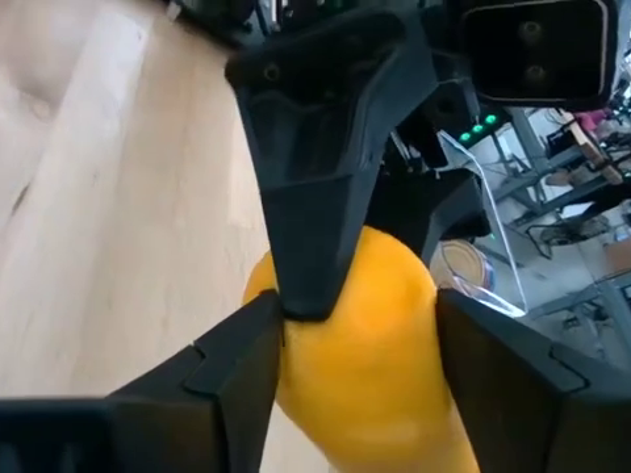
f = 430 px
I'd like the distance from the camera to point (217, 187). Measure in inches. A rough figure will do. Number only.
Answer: 15
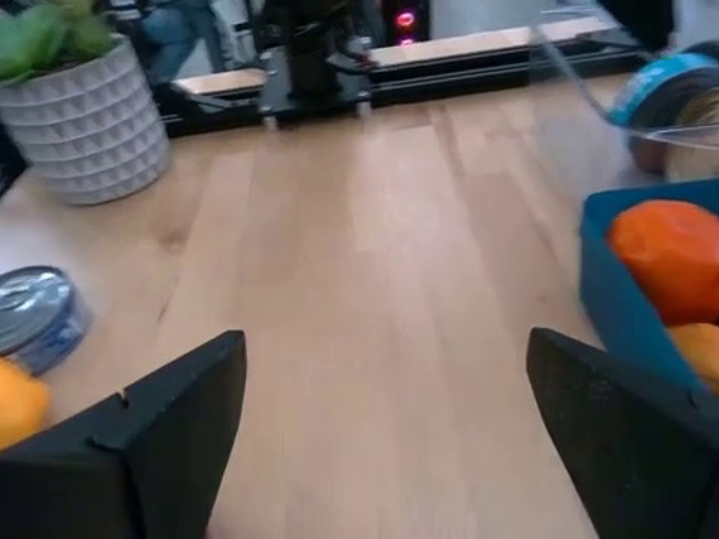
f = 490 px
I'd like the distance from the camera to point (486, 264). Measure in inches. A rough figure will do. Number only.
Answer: 14
